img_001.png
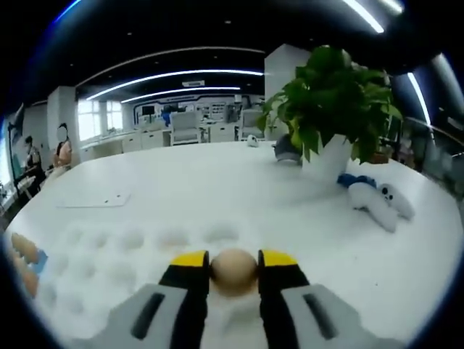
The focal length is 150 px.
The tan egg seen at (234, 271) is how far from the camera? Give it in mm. 91
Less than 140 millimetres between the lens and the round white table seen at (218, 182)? No.
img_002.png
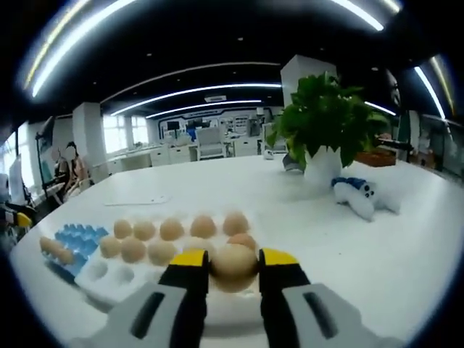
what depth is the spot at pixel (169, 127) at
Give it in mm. 5182
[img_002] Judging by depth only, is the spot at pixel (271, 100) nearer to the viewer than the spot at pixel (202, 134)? No.
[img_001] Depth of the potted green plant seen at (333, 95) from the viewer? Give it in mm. 194
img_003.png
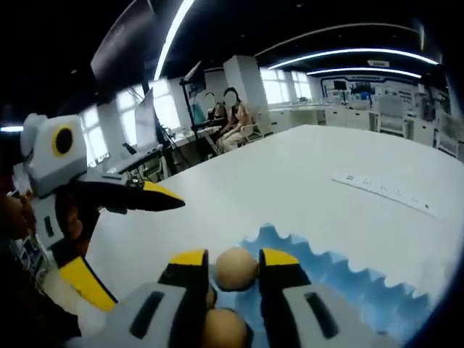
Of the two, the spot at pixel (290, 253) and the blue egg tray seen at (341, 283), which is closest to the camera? blue egg tray seen at (341, 283)
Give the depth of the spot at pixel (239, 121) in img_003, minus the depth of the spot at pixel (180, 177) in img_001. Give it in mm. 1727
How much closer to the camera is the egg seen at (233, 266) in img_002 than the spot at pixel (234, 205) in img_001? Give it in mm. 170
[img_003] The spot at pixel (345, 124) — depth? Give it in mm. 1755
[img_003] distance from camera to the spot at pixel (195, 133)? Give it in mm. 1695
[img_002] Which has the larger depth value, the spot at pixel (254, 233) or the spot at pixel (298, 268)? spot at pixel (254, 233)
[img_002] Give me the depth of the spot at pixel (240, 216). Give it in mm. 222
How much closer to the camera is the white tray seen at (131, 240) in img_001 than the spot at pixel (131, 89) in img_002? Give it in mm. 2855
